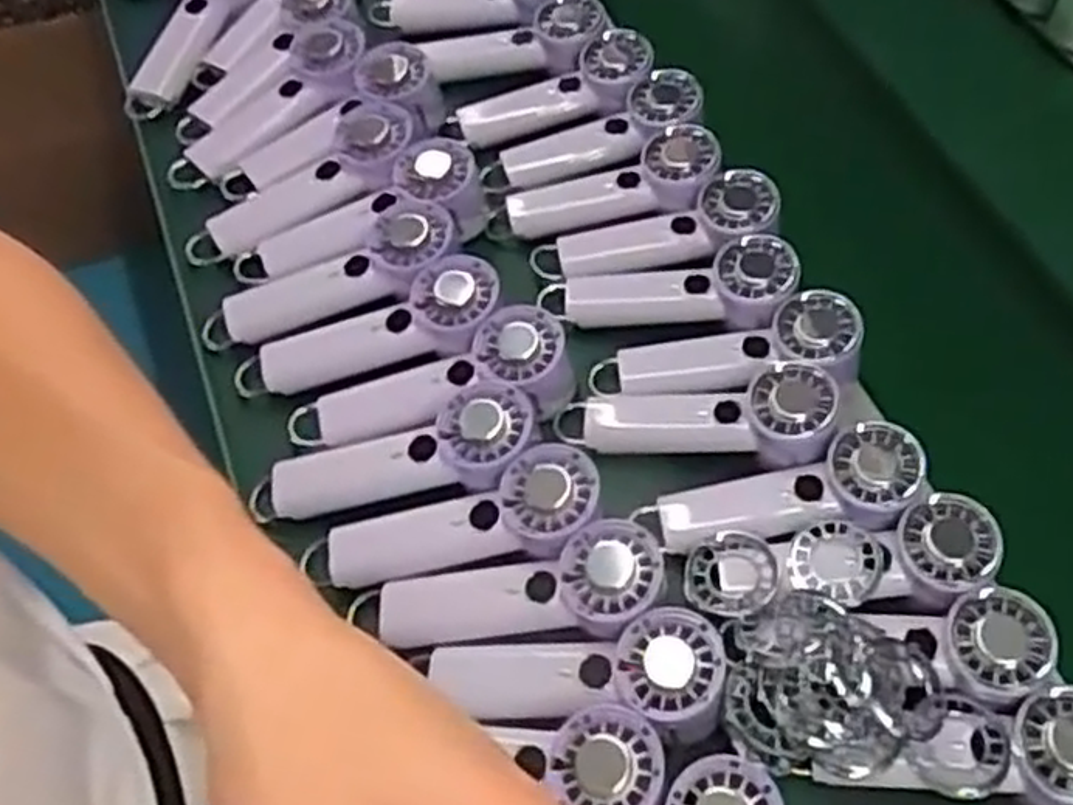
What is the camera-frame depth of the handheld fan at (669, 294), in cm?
78.1
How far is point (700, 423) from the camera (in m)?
0.70
